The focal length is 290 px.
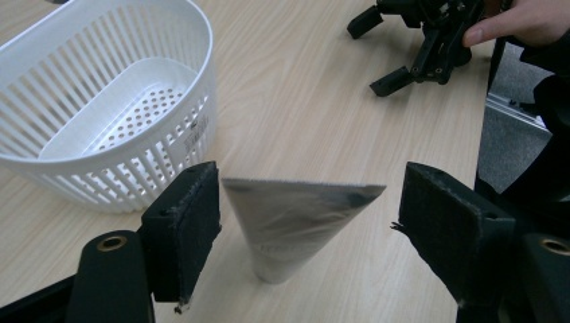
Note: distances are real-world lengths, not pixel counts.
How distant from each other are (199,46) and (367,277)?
0.230 m

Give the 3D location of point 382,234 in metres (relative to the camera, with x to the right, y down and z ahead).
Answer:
(0.084, 0.063, 0.252)

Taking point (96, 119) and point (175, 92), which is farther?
point (175, 92)

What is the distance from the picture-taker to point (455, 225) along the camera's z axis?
7.4 centimetres

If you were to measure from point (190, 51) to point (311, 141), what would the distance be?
0.137 metres

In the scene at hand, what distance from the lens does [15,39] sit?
17.9 centimetres

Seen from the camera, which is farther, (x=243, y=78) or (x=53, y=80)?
(x=243, y=78)

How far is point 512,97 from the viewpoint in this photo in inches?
49.42

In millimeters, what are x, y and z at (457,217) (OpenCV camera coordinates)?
(44, 14, 74)

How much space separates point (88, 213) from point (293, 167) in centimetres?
17.5

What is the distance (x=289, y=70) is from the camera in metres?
0.332

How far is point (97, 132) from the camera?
25.8 centimetres

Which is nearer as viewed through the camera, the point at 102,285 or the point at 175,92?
the point at 102,285

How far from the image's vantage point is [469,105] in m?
0.339

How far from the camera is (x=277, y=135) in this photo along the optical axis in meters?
0.288

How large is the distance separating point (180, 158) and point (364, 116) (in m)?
0.197

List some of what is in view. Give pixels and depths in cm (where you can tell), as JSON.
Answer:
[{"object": "tube", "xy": [296, 222]}, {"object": "basket", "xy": [108, 101], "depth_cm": 25.9}]

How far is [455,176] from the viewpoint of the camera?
0.290 meters
